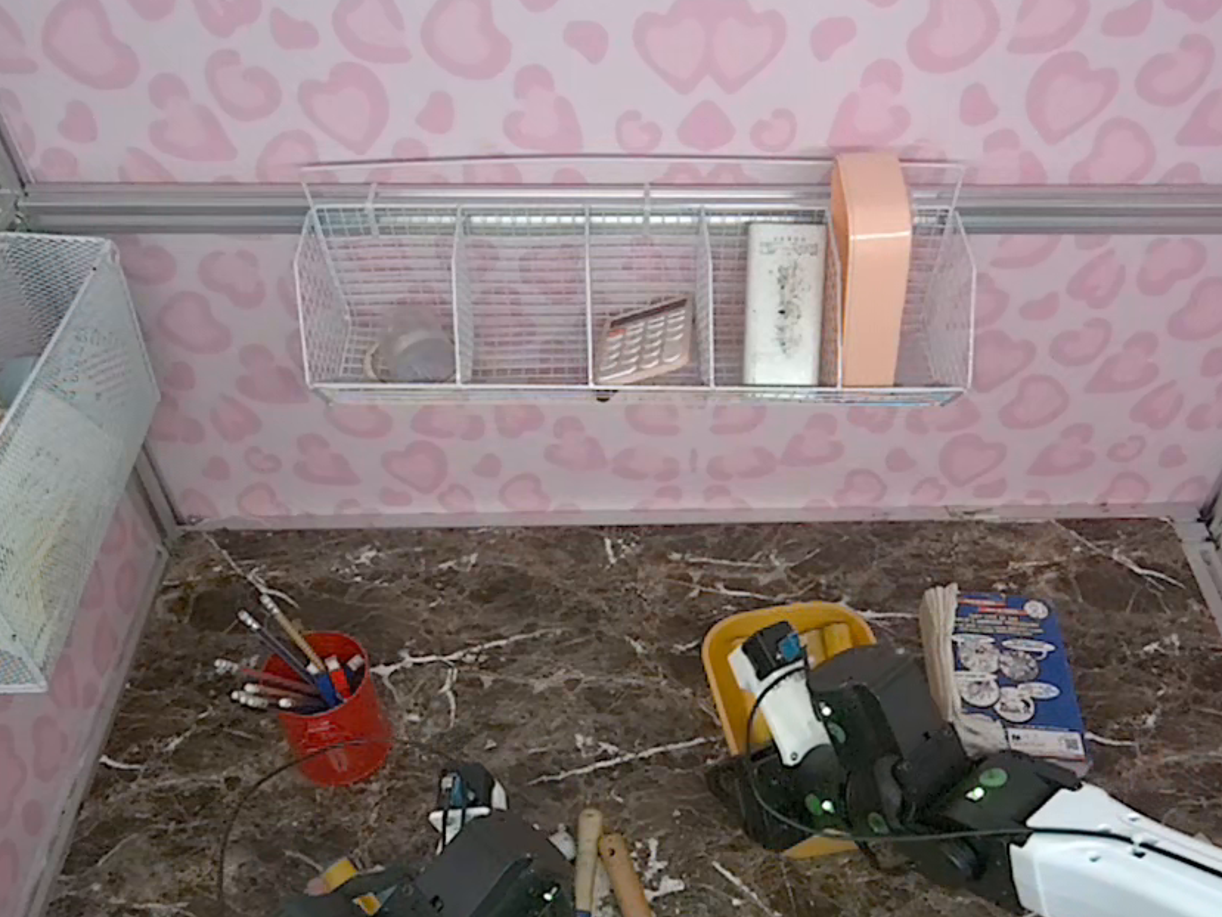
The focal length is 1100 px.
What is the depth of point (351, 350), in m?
1.011
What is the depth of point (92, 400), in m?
0.942
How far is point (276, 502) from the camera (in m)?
1.264
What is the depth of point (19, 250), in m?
0.917
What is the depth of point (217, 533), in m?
1.241
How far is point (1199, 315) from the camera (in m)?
1.087
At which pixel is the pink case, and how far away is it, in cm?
(874, 192), 83.7 cm
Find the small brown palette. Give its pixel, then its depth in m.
(638, 344), 0.965 m
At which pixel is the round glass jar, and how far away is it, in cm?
(403, 355), 94.8 cm
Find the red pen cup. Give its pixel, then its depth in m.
(341, 744), 1.068 m
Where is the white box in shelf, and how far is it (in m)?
(784, 262), 0.932 m
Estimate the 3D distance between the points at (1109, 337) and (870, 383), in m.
0.342
